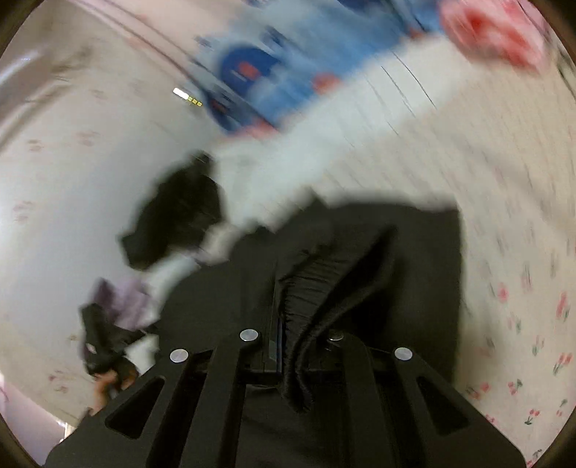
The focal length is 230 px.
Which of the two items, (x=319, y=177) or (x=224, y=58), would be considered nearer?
(x=319, y=177)

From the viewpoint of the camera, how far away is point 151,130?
1026 mm

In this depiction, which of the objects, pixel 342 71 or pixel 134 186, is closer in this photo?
pixel 342 71

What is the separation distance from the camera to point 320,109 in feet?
2.002

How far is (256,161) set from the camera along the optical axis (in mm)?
791

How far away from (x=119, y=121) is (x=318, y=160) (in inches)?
47.64

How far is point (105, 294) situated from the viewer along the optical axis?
1.572 ft

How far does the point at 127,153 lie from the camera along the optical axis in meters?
0.902

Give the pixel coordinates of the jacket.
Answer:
(403,259)

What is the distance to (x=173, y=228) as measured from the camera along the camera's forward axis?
2.369 ft

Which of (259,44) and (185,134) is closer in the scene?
(259,44)

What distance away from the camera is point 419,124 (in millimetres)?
299

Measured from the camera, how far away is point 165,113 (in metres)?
1.005

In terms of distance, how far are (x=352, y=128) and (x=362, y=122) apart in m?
0.028

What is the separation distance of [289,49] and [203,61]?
35.4cm

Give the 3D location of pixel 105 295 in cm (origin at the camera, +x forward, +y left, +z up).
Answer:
(47.7, 54.2, -18.8)

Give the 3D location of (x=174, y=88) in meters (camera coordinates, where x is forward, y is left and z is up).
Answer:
(0.878, 0.601, 0.778)

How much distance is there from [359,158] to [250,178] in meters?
0.458
